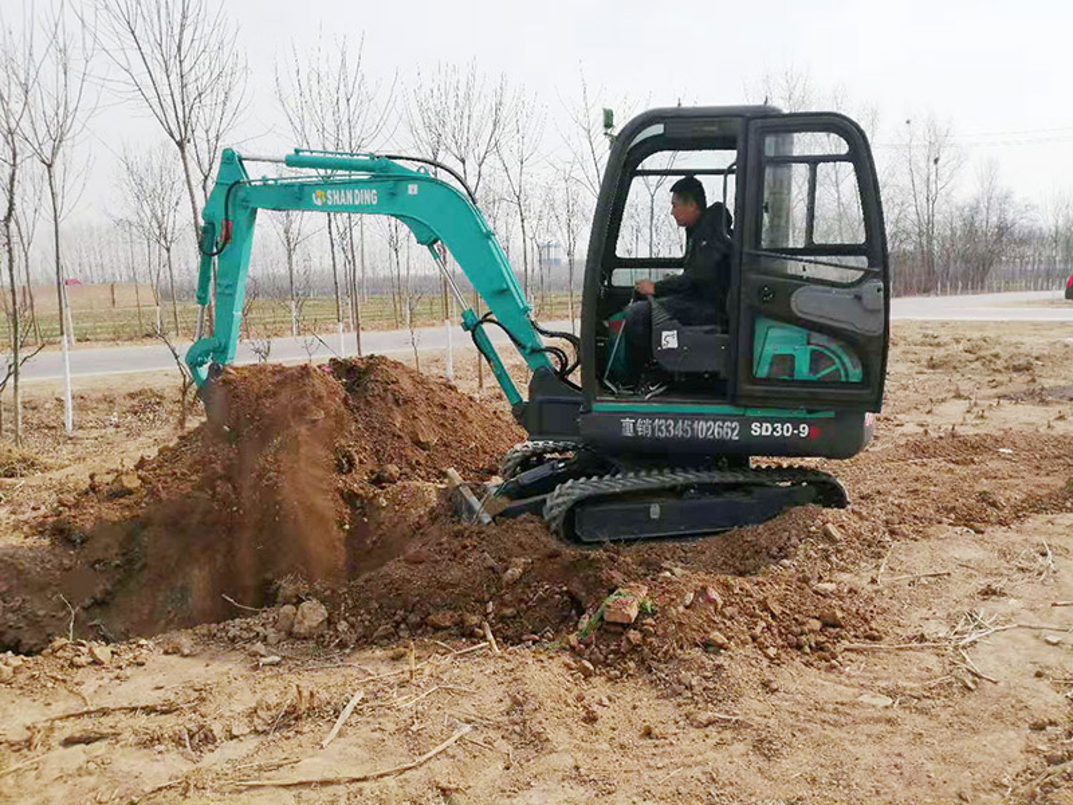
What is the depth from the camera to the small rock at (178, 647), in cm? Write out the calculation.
Edges: (163, 645), (194, 646)
Real size across the view ≈ 17.8 cm
Size in the image = √((194 − 163)² + (646 − 645)²) = 31 px
Focal length ≈ 870 px
Depth = focal length × real size / size in the image = 870 × 17.8 / 31 = 499.5 cm
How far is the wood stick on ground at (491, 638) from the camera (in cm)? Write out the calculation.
Edges: (483, 621), (497, 655)
Real size across the view ≈ 20.0 cm
Size in the image = √((497 − 483)² + (655 − 621)²) = 37 px
Depth = focal length × real size / size in the image = 870 × 20.0 / 37 = 470.3 cm
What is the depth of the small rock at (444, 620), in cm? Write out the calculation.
Edges: (426, 620), (461, 620)
Real size across the view ≈ 19.3 cm
Size in the image = 461 − 426 = 35 px
Depth = focal length × real size / size in the image = 870 × 19.3 / 35 = 479.7 cm
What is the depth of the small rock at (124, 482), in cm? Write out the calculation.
Edges: (110, 484), (142, 484)
Real size across the view ≈ 24.1 cm
Size in the image = 142 − 110 = 32 px
Depth = focal length × real size / size in the image = 870 × 24.1 / 32 = 655.2 cm
